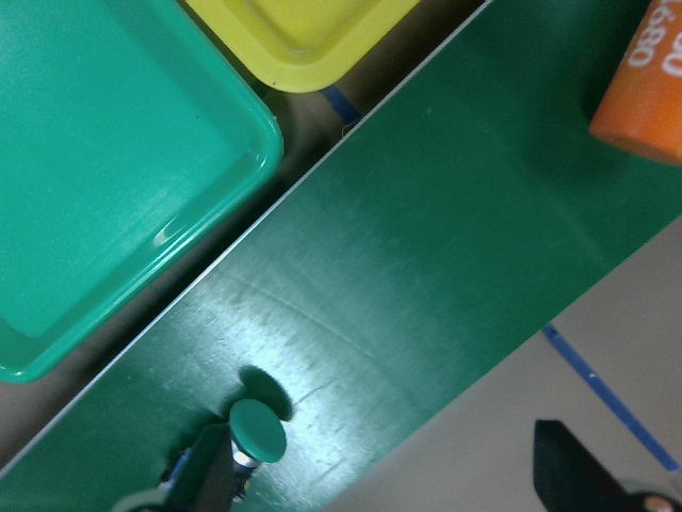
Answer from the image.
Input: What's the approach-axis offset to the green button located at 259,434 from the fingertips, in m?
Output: Roughly 0.110 m.
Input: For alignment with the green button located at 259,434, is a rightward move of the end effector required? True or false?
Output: False.
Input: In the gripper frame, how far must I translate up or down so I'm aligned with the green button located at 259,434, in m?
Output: 0.051 m down.
